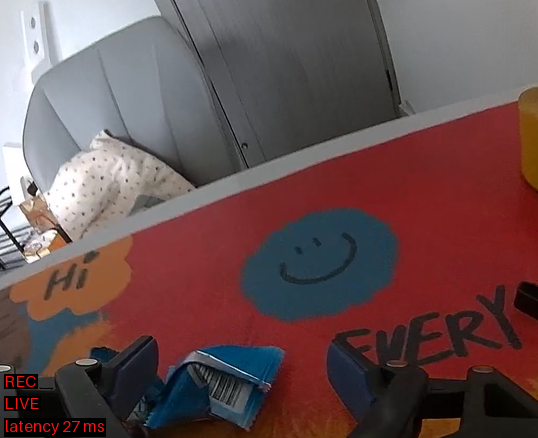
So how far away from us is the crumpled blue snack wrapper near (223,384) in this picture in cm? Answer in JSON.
{"value_cm": 15.5}
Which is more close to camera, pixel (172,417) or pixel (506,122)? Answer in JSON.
{"value": "pixel (172,417)"}
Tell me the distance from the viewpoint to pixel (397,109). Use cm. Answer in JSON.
{"value_cm": 179.7}
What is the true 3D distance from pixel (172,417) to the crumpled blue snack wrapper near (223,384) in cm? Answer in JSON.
{"value_cm": 2.9}
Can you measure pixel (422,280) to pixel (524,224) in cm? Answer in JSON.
{"value_cm": 7.5}
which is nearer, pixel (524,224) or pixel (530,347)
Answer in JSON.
{"value": "pixel (530,347)"}
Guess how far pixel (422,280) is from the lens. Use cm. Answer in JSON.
{"value_cm": 19.5}
